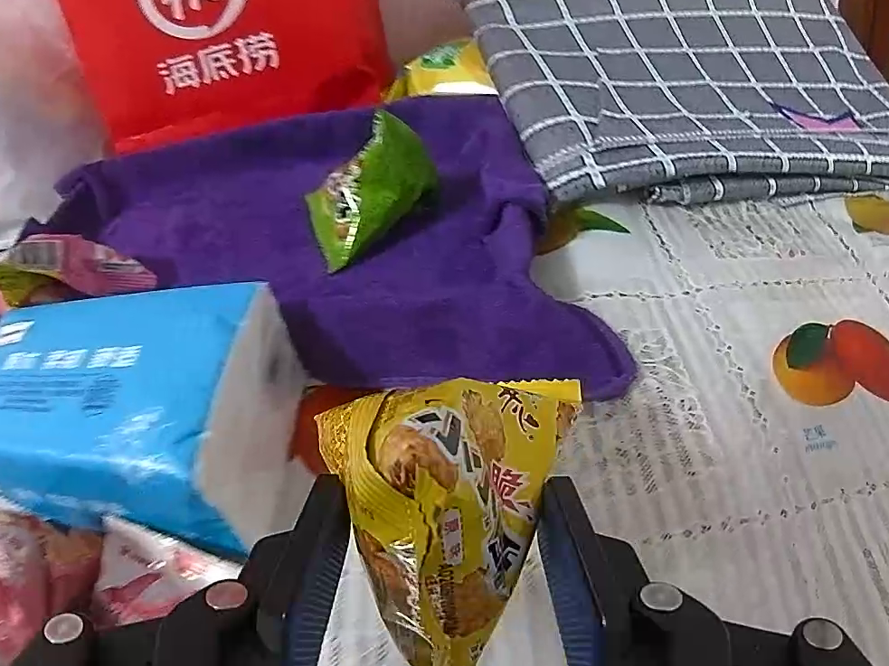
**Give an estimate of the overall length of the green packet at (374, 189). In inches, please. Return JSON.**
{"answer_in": 3.1}

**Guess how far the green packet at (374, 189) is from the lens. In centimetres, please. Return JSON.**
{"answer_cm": 27.9}

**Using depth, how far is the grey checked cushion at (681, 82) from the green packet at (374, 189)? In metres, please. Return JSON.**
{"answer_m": 0.236}

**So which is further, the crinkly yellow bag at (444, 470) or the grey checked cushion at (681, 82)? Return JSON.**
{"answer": "grey checked cushion"}

